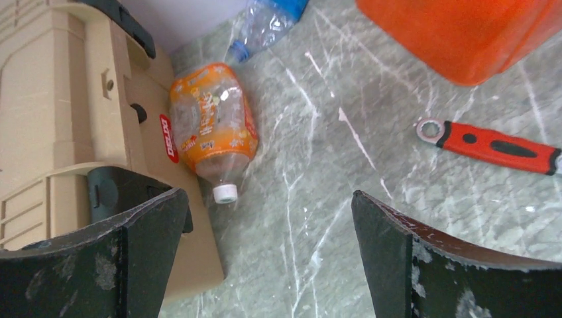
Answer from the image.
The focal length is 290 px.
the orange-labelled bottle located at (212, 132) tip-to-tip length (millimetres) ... 193
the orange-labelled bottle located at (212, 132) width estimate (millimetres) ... 108
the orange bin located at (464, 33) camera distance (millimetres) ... 281
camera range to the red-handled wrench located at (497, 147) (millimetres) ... 304
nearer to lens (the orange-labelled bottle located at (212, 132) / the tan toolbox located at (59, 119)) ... tan toolbox
